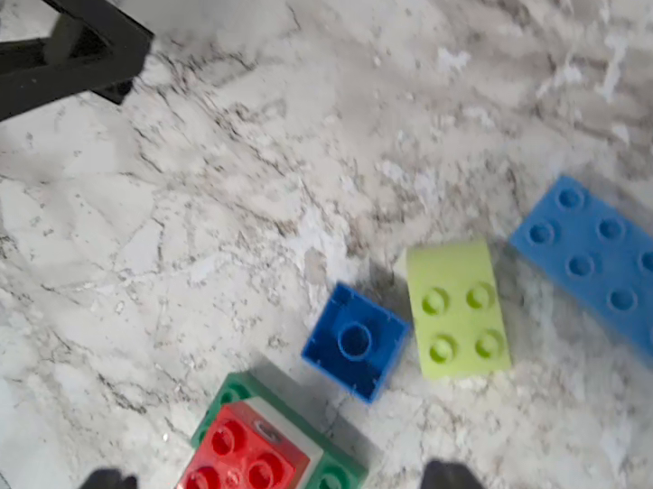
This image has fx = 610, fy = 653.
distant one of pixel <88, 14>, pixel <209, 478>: Pixel <209, 478>.
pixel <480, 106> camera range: 0.267 m.
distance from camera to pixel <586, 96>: 0.258 m.
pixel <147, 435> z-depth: 0.281 m.
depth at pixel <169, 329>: 0.286 m.
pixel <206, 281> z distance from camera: 0.284 m.
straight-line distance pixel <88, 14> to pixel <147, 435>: 0.180 m.
